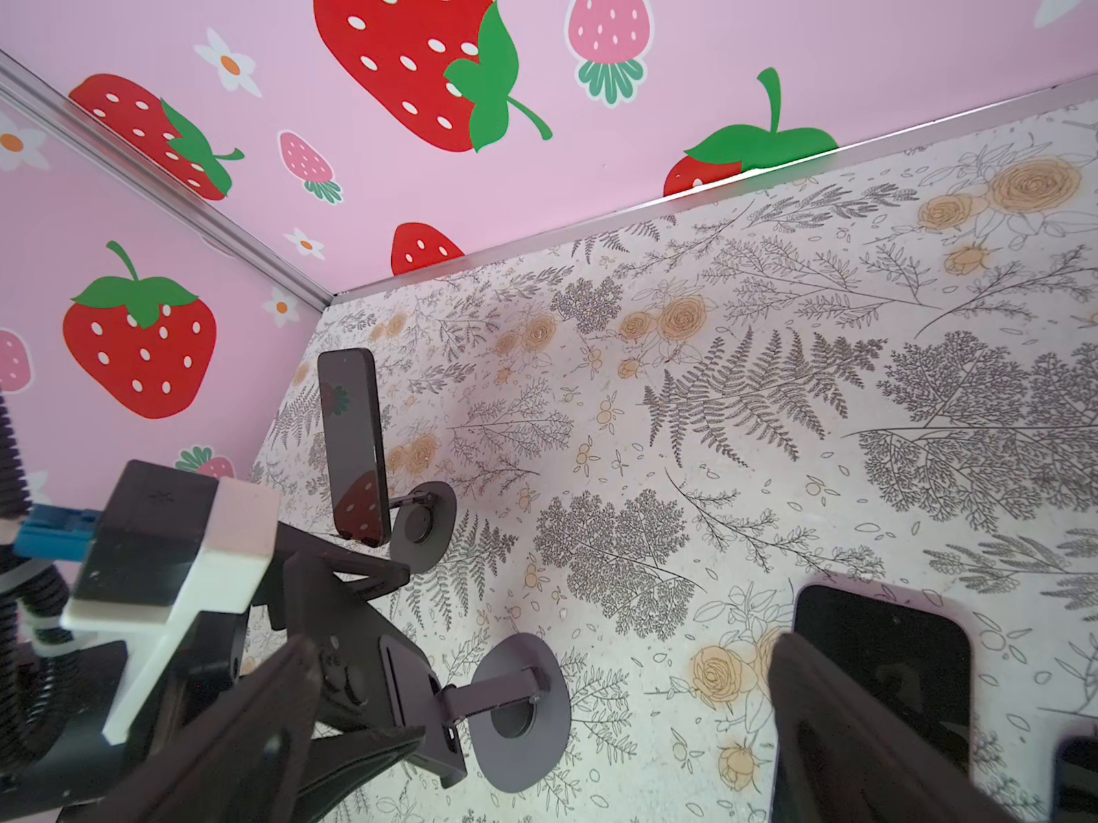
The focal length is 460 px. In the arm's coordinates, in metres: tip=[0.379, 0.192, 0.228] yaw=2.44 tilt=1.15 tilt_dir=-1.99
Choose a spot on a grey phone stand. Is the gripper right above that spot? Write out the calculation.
Grey phone stand: pixel (519, 712)
Spot straight below the gripper: (757, 717)
Offset right in the image ≈ -0.153 m
Offset up in the image ≈ 0.004 m
Image right, in the arm's axes = (cos(yaw), sin(yaw)) = (cos(2.44), sin(2.44)) = (-0.764, 0.645)
Image up, in the arm's axes = (-sin(yaw), cos(yaw)) = (-0.645, -0.764)
Move = offset right · image right + offset up · image up = -0.153 · (-0.764, 0.645) + 0.004 · (-0.645, -0.764) = (0.114, -0.102) m
Goal = tip + move = (0.379, 0.192) + (0.114, -0.102) = (0.493, 0.090) m
Distance to move = √(0.114² + (-0.102)²) = 0.153 m
Lined up (within 0.02 m)? 0.153 ≥ 0.02, so no
